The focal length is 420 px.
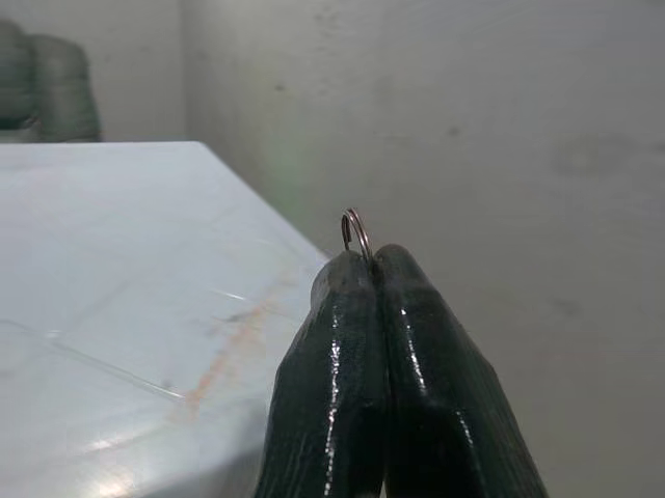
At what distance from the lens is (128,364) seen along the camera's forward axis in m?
0.27

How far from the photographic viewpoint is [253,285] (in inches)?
14.48

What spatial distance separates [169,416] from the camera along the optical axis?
23.6 centimetres

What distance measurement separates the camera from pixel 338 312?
0.07 meters

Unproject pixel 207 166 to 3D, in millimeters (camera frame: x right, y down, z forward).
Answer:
(-244, -153, 806)

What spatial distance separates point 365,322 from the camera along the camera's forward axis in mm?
68

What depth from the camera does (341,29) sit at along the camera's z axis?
2.654ft

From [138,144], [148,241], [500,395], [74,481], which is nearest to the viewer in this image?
[500,395]

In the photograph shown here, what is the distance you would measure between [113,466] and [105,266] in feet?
0.76

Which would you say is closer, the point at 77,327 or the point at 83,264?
the point at 77,327

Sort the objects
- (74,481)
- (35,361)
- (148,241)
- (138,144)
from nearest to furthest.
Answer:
(74,481) < (35,361) < (148,241) < (138,144)

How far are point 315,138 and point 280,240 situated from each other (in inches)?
18.71

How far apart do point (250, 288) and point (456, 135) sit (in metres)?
0.37

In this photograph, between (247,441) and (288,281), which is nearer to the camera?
(247,441)

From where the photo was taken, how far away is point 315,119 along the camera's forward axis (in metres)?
0.88

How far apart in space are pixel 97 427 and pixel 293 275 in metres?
0.20

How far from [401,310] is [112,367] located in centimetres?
25.9

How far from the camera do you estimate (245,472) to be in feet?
0.72

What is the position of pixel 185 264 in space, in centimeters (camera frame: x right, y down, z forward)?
(-14.2, 1.7, 40.1)

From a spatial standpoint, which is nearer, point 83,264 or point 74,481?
point 74,481

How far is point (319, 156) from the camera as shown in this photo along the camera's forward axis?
0.88 metres

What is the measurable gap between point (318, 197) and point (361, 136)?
0.17 meters

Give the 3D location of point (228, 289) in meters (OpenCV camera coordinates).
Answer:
(-0.091, 0.038, 0.361)
